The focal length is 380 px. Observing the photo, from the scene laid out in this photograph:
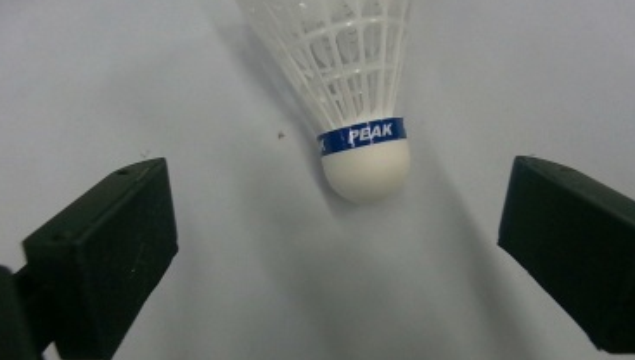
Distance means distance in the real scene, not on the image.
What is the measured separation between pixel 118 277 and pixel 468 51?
0.429 feet

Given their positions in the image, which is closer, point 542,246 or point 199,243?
point 542,246

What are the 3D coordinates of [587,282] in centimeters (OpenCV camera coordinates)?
(5.1, 1.9, 7.1)

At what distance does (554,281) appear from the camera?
7.9 cm

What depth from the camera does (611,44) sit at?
135mm

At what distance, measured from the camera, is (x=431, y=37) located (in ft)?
0.454

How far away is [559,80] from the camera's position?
13.2 centimetres

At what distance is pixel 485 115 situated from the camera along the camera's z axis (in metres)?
0.130

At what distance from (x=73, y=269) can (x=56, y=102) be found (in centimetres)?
10.6

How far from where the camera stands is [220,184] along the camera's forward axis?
128 millimetres

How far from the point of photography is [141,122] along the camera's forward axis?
0.440ft

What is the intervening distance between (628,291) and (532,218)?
0.023 m

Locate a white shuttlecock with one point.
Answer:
[360,80]

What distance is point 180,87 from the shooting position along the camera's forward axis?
13.7 centimetres

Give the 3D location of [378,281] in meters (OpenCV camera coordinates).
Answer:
(0.019, 0.032, 0.118)

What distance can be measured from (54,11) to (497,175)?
0.178m

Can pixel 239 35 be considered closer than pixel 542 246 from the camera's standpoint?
No
